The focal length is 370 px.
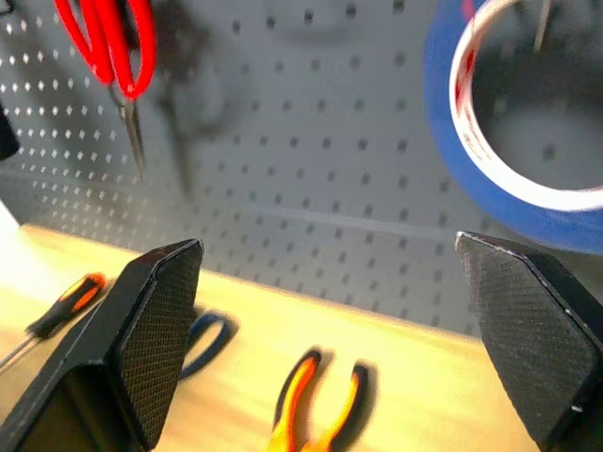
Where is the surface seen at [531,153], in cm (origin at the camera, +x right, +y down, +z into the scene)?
(11.4, -3.5, 17.9)

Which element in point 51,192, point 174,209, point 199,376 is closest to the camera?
point 199,376

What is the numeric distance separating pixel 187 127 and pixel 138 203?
0.139 meters

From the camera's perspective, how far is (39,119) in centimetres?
36.7

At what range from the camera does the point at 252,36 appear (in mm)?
220

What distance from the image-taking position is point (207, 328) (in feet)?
1.129

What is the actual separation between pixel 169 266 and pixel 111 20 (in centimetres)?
21.7

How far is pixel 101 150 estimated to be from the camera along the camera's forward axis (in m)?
0.353

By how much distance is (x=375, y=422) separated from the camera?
0.246m

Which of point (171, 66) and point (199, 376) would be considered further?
point (199, 376)

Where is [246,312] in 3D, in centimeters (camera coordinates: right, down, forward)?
(-5.0, 8.3, 35.2)

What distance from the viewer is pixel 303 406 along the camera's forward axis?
0.871 feet

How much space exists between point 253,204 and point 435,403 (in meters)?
0.200

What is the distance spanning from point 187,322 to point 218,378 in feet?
0.776

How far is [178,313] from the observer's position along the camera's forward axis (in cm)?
8.3

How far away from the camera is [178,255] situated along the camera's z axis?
0.085m

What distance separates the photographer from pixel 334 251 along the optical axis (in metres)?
0.305

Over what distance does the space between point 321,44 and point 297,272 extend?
0.200 m

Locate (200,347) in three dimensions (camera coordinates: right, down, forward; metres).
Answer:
(-0.088, 0.110, 0.328)

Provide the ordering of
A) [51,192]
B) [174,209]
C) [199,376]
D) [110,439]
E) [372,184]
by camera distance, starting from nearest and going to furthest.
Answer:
[110,439]
[372,184]
[199,376]
[174,209]
[51,192]

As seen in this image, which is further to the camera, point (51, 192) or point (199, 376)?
point (51, 192)

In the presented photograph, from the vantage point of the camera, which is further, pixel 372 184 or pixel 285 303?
pixel 285 303

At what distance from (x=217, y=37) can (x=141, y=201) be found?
212mm
